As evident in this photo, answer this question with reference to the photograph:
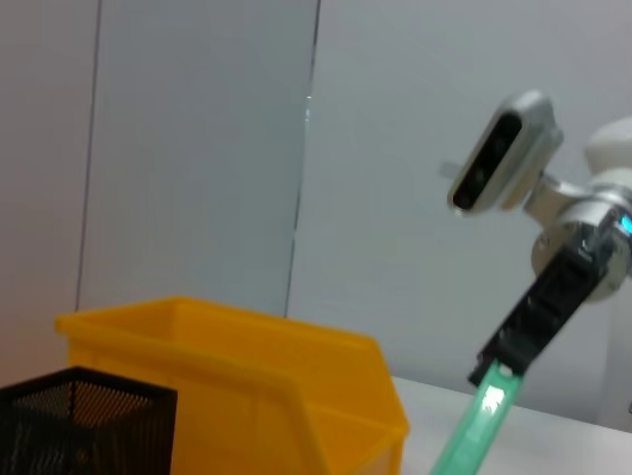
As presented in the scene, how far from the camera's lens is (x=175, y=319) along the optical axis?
0.609 m

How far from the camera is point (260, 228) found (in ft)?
2.910

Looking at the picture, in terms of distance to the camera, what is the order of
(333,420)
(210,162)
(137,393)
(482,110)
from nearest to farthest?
1. (137,393)
2. (333,420)
3. (210,162)
4. (482,110)

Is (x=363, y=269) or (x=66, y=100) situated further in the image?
(x=363, y=269)

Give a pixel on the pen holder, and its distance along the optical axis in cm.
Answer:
[69,451], 34.3 cm

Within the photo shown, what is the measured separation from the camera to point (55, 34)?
55.1 centimetres

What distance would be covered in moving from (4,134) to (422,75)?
54.1cm

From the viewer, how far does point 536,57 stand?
86.2cm

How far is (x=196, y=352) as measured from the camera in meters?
0.450

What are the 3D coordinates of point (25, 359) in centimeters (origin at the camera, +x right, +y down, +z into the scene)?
(-22.5, 9.5, 56.7)

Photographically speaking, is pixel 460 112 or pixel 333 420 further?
pixel 460 112

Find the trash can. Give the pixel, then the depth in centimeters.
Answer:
[260, 405], 43.4 centimeters

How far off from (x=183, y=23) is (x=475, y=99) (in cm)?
37.7

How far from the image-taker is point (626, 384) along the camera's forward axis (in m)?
2.380

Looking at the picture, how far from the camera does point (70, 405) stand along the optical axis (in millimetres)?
427

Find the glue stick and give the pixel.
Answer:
[470, 451]

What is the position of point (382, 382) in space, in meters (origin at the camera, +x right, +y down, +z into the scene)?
(0.049, 0.107, 0.537)

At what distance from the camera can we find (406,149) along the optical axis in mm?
920

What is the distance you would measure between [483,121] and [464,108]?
2.8cm

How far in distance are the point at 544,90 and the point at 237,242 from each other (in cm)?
40.2
